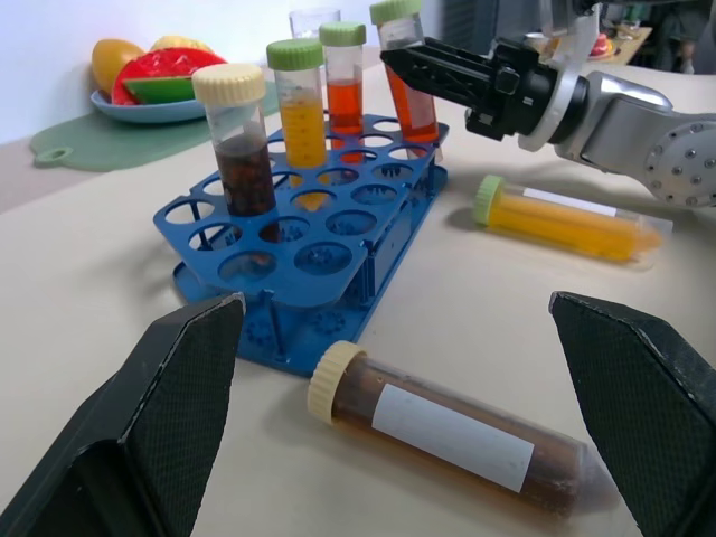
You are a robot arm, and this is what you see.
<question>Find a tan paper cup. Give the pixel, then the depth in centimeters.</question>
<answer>not in the image</answer>
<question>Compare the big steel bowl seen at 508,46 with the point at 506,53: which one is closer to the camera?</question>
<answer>big steel bowl not visible</answer>
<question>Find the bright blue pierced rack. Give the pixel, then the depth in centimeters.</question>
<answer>337,242, 22.9 centimeters</answer>
